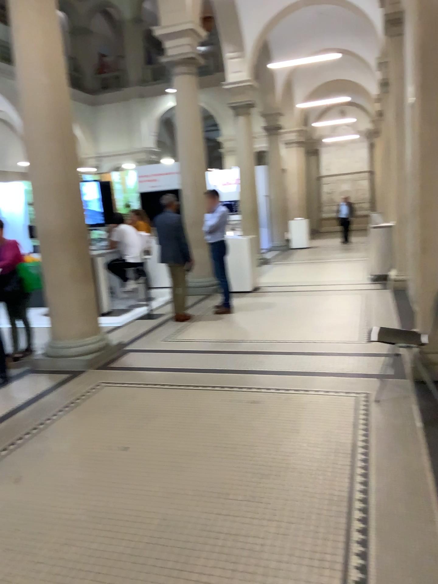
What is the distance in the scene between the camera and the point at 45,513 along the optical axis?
2551mm

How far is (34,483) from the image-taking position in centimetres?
285

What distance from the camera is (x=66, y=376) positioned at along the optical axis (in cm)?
470

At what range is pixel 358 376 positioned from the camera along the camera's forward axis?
4.16 metres

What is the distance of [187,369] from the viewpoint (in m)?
4.71

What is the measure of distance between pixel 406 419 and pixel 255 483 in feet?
4.05

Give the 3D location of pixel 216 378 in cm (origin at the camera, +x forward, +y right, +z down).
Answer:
(441, -3, 81)

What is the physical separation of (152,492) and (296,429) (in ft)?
3.59

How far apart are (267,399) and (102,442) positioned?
1307mm

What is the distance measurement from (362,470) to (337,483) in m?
0.20

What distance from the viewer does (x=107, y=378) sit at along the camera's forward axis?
14.9 feet

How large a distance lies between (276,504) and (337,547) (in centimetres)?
40

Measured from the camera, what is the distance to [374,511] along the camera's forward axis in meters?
2.34

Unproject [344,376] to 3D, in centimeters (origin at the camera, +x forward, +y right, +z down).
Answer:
(420, 108, 75)

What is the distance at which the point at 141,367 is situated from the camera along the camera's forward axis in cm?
484

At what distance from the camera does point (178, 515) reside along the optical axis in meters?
2.43

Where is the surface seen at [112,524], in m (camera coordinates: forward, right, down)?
(2.41, -0.54, 1.17)
